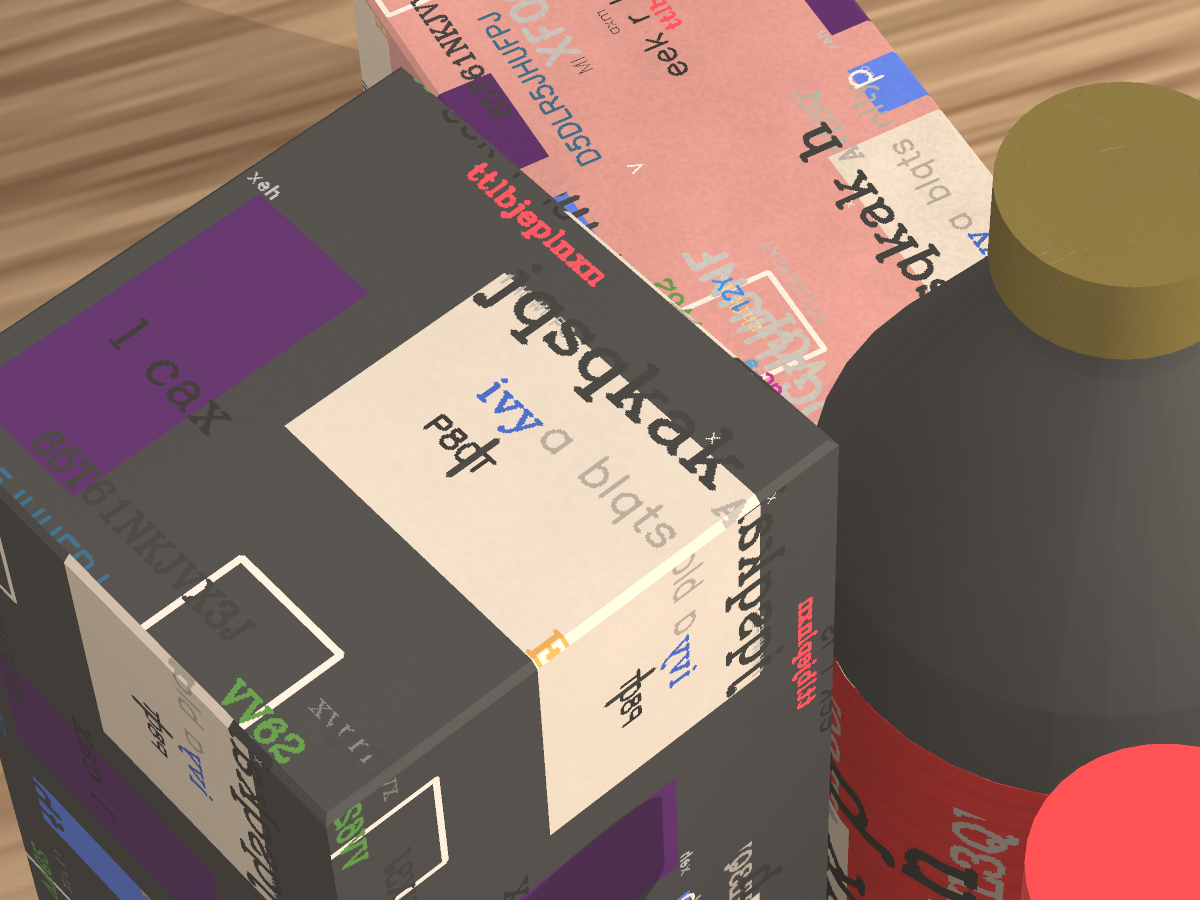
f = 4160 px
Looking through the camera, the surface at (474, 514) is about forty-two centimetres away.
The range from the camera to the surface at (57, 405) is forty-three centimetres.
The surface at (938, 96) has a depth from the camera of seventy-two centimetres.
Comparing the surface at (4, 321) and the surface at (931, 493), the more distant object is the surface at (4, 321).
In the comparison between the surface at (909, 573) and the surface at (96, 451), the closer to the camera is the surface at (96, 451).
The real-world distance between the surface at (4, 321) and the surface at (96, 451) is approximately twenty-seven centimetres.
